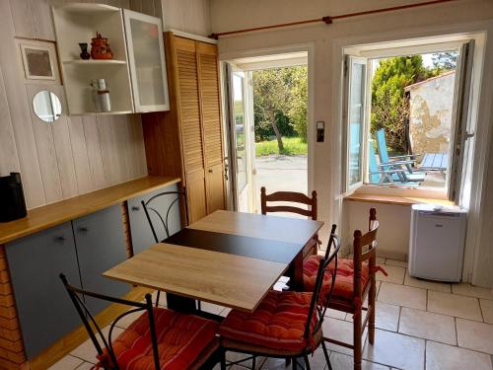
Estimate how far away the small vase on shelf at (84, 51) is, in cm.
249.4
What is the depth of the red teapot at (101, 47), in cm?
249.8
